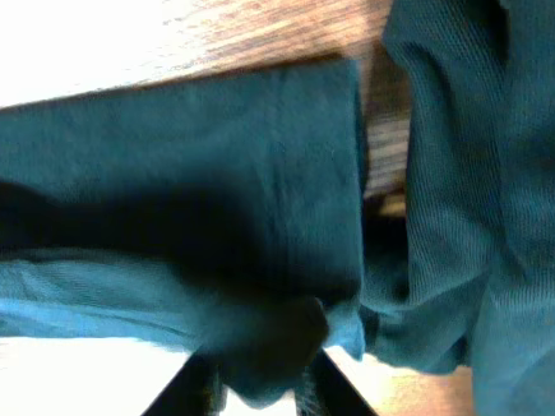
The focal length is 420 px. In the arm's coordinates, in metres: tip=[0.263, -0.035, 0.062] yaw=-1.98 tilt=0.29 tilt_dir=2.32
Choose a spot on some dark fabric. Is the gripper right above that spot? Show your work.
Dark fabric: pixel (526, 296)
Going straight down, the gripper lands at: (283, 190)
Error right in the picture ≈ 0.073 m
Error up in the picture ≈ -0.008 m
Picture right, in the arm's axes = (cos(yaw), sin(yaw)) = (cos(-1.98), sin(-1.98)) = (-0.398, -0.917)
Picture up, in the arm's axes = (-sin(yaw), cos(yaw)) = (0.917, -0.398)
Move = error right * picture right + error up * picture up = 0.073 * (-0.398, -0.917) + (-0.008) * (0.917, -0.398) = (-0.036, -0.064) m
Target = tip + move = (0.263, -0.035) + (-0.036, -0.064) = (0.227, -0.099) m
Distance to move = sqrt((-0.036)^2 + (-0.064)^2) = 0.073 m
Lined up (within 0.02 m)? 0.073 >= 0.02, so no
